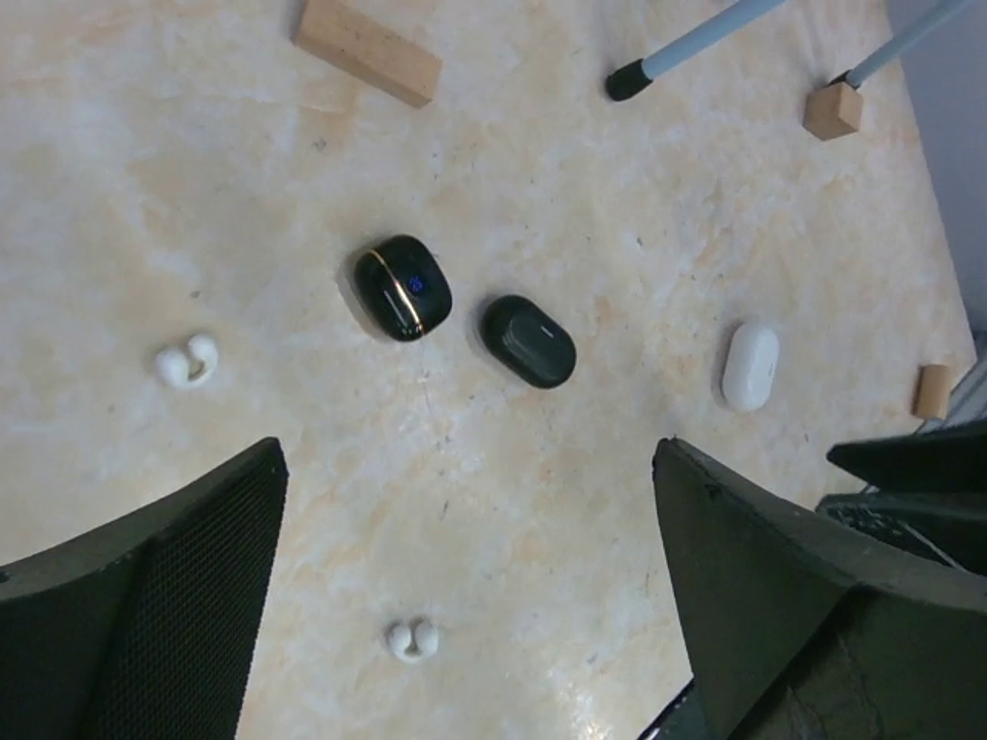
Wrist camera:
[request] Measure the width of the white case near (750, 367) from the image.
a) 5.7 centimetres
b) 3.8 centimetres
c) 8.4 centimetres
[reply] b)
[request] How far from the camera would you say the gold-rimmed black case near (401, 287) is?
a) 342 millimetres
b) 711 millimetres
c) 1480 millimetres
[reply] a)
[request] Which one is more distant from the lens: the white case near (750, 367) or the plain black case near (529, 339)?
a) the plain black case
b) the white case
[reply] b)
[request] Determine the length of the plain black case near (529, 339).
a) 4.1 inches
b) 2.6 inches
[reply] b)
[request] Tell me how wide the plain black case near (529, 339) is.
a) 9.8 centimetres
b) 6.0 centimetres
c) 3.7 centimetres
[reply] c)
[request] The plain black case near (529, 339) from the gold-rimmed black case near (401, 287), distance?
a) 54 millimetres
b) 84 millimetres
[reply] b)
